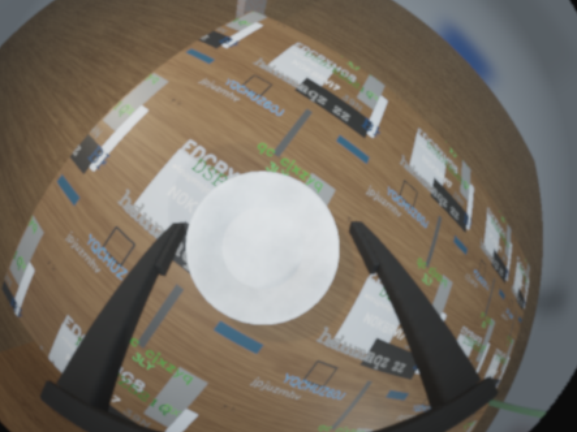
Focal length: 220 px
The vertical component of pixel (222, 74)'s offset from the gripper axis, in the wrist image, is 3.0 in up.
Projected onto the approach axis, the distance from the fingertips to the plate at (262, 247) comes to 3.6 in.
The remaining forward travel before the fingers are even with pixel (214, 193) is 4.2 in.
Along the gripper's pointing direction, pixel (254, 345) lies ahead of the fingertips by 0.9 in.
